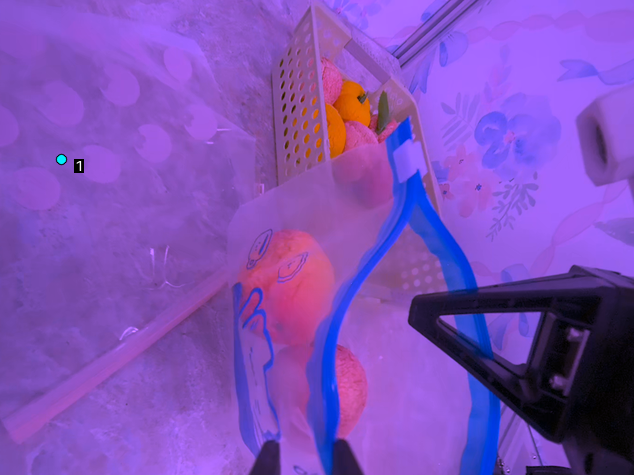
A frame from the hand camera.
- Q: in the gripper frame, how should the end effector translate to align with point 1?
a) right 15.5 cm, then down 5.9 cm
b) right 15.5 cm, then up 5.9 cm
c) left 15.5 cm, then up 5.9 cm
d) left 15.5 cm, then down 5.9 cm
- c
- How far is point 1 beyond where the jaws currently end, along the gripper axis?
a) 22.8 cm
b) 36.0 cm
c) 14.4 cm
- c
